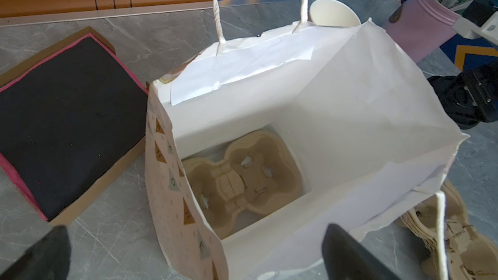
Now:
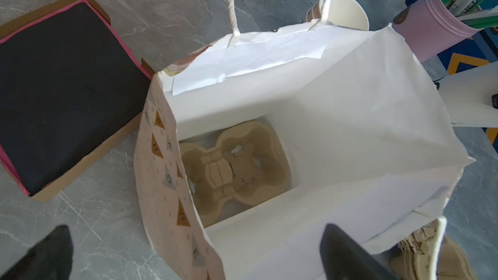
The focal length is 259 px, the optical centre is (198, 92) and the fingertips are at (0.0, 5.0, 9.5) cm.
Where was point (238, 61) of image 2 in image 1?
[229, 67]
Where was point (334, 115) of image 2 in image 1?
[335, 114]
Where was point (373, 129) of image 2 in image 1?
[371, 121]
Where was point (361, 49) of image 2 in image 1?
[348, 46]
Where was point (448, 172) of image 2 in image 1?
[446, 152]
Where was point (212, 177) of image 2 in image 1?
[222, 190]
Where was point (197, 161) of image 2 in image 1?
[207, 175]
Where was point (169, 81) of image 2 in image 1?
[165, 90]
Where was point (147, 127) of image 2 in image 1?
[150, 137]
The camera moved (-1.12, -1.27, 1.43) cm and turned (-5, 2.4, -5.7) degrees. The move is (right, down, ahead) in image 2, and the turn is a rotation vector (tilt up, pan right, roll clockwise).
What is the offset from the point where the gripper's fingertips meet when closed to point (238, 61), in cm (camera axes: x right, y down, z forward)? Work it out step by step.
Match in image 1: (229, 67)
Lens distortion: small
With the camera's turn undone = (229, 67) rotated by (5, -2.4, 5.7) degrees = (222, 47)
Parallax in x = 222 - 238 = -16 px
Pixels from centre = 222 - 198 = 24 px
Depth = (focal length * move right - pixels from centre * move ahead) / parallax = (259 * (-1.12) - 24 * 1.43) / (-16) = (-290.08 - 34.32) / (-16) = -324.4 / (-16) = 20.3 cm
Right of the camera = (x - centre x) * depth / focal length = (238 - 198) * 20.3 / 259 = 3.1 cm
Down from the camera = (y - centre y) * depth / focal length = (61 - 92) * 20.3 / 259 = -2.4 cm
From the fingertips = (right, down, depth) - fingertips = (3.1, -2.4, 20.3) - (0.0, 5.0, 9.5) = (3.1, -7.4, 10.8) cm
Between the fingers? no
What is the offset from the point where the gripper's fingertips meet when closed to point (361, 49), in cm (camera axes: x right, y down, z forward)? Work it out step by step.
Match in image 1: (348, 46)
Lens distortion: small
With the camera's turn undone = (348, 46) rotated by (5, -2.4, 5.7) degrees = (341, 38)
Parallax in x = 341 - 361 = -20 px
Pixels from centre = 341 - 198 = 143 px
Depth = (focal length * move right - pixels from centre * move ahead) / parallax = (259 * (-1.12) - 143 * 1.43) / (-20) = (-290.08 - 204.49) / (-20) = -494.57 / (-20) = 24.7 cm
Right of the camera ~ 15.5 cm
Down from the camera ~ -3.8 cm
From the fingertips = (right, down, depth) - fingertips = (15.5, -3.8, 24.7) - (0.0, 5.0, 9.5) = (15.5, -8.8, 15.2) cm
Between the fingers? no
